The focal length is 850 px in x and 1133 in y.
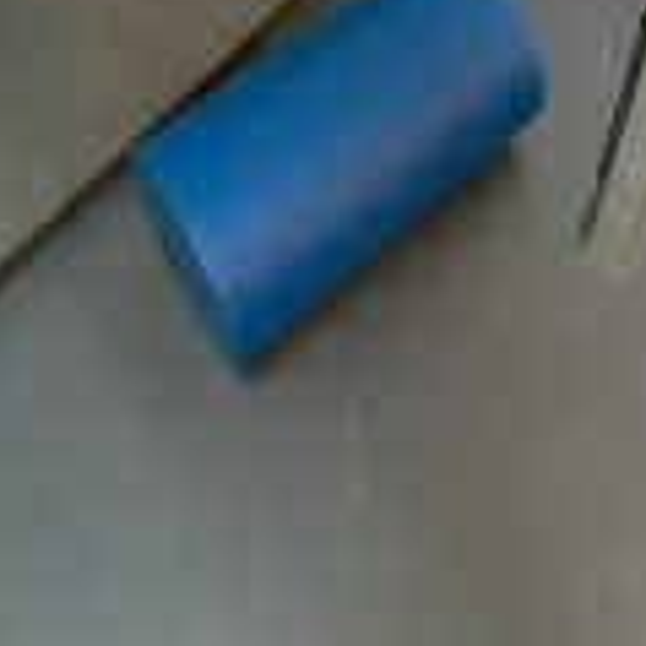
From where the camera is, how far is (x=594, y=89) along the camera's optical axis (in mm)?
252

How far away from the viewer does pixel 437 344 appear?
22.0cm

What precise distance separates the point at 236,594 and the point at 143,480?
0.031m

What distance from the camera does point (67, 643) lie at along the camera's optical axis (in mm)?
195

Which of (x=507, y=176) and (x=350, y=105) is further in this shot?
(x=507, y=176)

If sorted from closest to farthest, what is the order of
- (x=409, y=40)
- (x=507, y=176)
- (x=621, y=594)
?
(x=621, y=594), (x=409, y=40), (x=507, y=176)

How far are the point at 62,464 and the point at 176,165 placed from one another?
0.061m

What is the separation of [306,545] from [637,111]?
0.375 feet

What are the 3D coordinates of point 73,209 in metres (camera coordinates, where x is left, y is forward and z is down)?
(0.070, 0.241, -0.024)

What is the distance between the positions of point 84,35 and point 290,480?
0.106m

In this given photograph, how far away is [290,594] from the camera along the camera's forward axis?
0.647ft

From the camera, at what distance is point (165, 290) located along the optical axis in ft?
0.755

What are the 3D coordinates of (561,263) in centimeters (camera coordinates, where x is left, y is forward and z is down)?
(-6.5, 22.8, -1.2)

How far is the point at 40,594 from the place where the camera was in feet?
0.656

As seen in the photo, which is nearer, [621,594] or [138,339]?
[621,594]

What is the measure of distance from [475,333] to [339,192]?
0.047 metres

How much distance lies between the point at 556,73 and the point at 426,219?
0.060 metres

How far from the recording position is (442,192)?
0.221 metres

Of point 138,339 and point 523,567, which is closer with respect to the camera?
point 523,567

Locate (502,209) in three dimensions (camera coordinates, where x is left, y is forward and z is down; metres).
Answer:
(-0.050, 0.236, -0.024)

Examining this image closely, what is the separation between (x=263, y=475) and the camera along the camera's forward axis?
0.208m

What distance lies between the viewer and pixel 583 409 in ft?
0.692

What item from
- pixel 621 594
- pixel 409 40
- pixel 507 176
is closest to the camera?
pixel 621 594
